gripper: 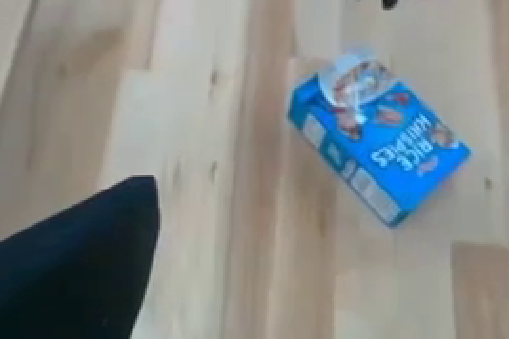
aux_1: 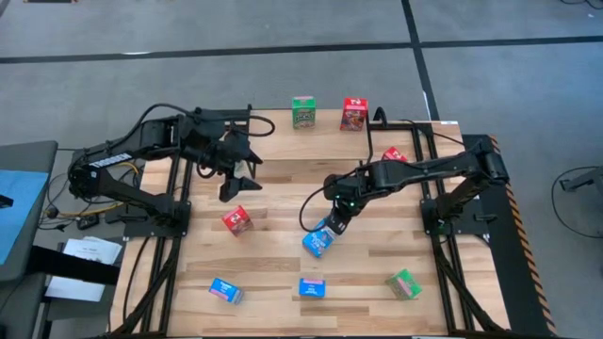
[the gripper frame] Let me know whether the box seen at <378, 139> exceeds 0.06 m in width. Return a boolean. true
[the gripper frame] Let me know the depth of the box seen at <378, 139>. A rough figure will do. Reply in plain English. The depth is 0.45 m.
